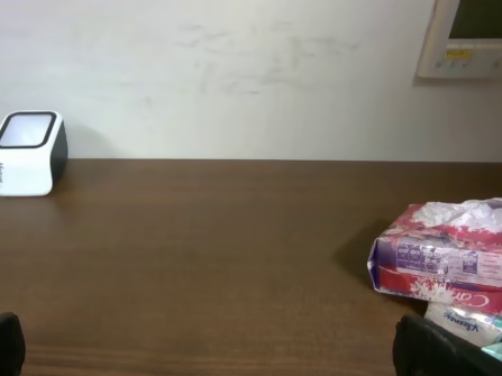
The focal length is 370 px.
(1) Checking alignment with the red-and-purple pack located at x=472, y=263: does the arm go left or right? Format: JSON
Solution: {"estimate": "right"}
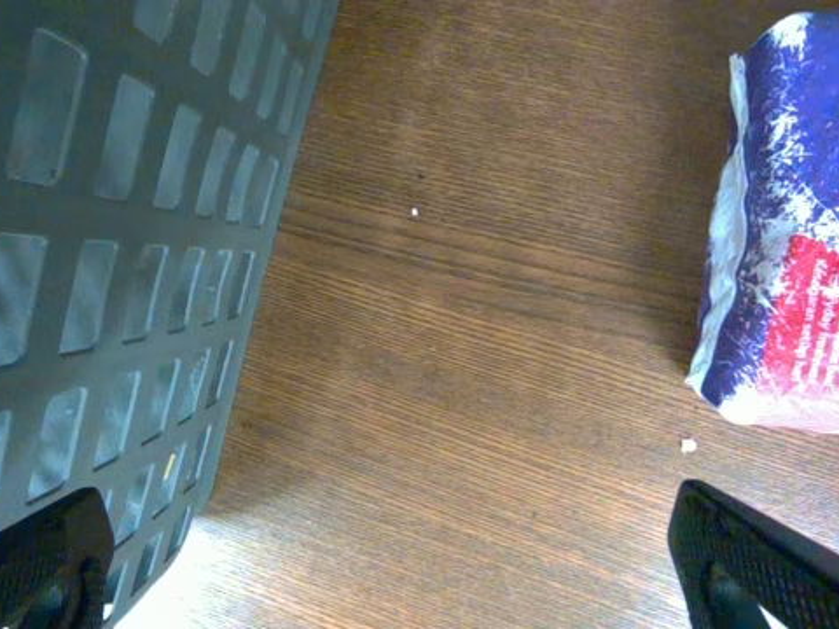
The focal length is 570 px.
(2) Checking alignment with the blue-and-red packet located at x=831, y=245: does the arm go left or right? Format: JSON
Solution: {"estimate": "right"}
